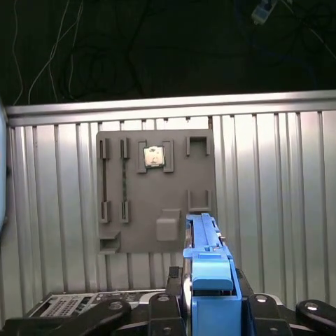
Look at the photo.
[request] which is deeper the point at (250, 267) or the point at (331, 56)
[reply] the point at (331, 56)
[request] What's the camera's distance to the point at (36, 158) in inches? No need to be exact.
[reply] 21 in
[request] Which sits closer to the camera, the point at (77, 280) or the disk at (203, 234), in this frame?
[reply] the disk at (203, 234)
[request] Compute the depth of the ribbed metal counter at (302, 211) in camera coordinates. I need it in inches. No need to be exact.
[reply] 19 in
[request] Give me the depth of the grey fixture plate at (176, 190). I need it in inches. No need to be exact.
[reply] 19 in
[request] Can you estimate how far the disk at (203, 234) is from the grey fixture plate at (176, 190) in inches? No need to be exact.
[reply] 12 in
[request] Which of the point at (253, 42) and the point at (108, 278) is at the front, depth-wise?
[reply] the point at (108, 278)
